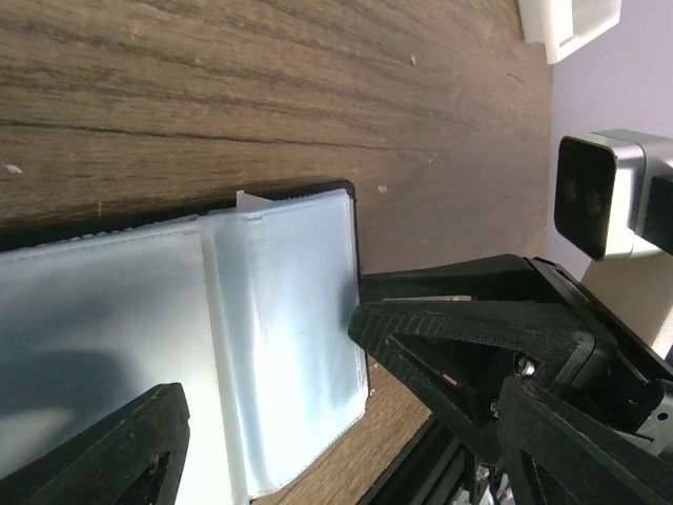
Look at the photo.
[request] I want the depth gap: how far behind the surface at (172, 254) is the surface at (496, 132)? Round it.
[reply] Depth difference is 10 inches.
[request] Which one is more distant from the lens: the surface at (324, 407) or the surface at (65, 235)?
[reply] It would be the surface at (324, 407).
[request] How much more remote from the camera is the surface at (650, 324) than the surface at (144, 267)? Round it.
[reply] Around 2 inches deeper.
[request] Find the depth of the surface at (653, 374). Round it.
[reply] 5 inches from the camera.
[request] Measure how far the surface at (324, 407) and the surface at (650, 324) are from each other. Round it.
[reply] Around 5 inches.
